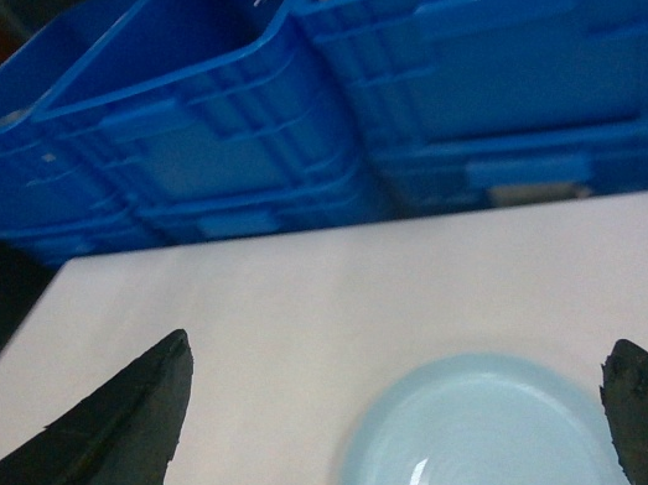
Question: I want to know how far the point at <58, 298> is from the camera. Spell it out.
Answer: Six hundred ninety-two millimetres.

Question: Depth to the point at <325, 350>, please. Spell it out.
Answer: Four hundred thirty-eight millimetres.

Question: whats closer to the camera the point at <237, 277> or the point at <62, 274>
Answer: The point at <237, 277>.

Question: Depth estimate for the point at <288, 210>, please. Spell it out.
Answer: Five hundred forty-five millimetres.

